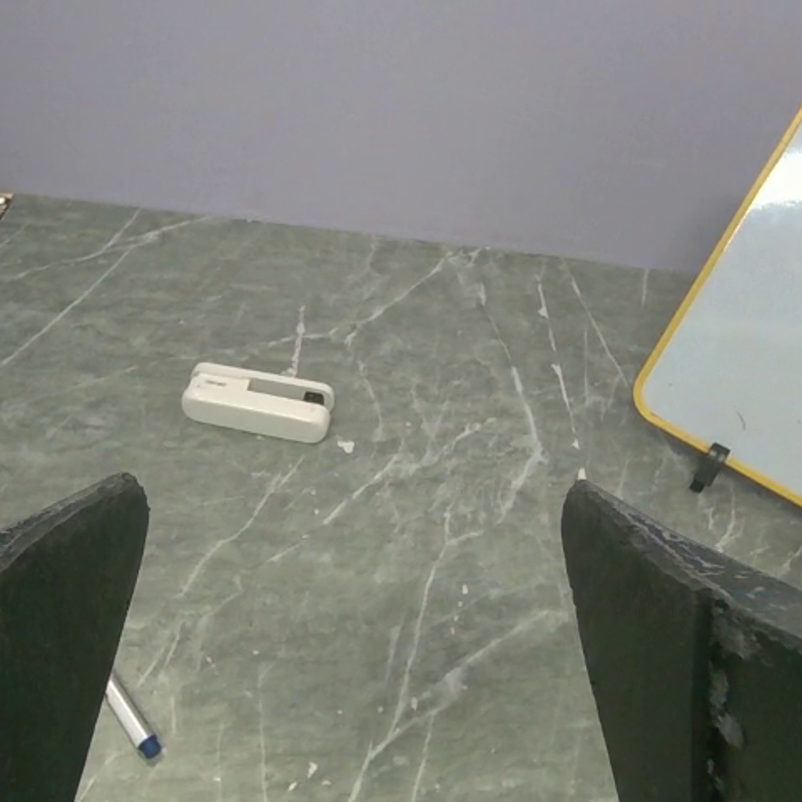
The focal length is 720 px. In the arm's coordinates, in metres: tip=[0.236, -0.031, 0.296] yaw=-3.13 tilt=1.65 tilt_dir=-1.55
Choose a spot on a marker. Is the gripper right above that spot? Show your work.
Marker: at (134, 722)
Where the gripper would land: below the picture
Offset right in the picture ≈ -0.080 m
Offset up in the picture ≈ 0.047 m
Picture right, in the arm's axes = (cos(yaw), sin(yaw)) = (cos(-3.13), sin(-3.13)) = (-1.000, -0.012)
Picture up, in the arm's axes = (-sin(yaw), cos(yaw)) = (0.012, -1.000)
Move = offset right × picture right + offset up × picture up = -0.080 × (-1.000, -0.012) + 0.047 × (0.012, -1.000) = (0.081, -0.046) m
Target = tip + move = (0.236, -0.031) + (0.081, -0.046) = (0.317, -0.077) m
Length of the move = √(0.081² + (-0.046)²) = 0.093 m
Lined up (within 0.02 m)? 0.093 ≥ 0.02, so no
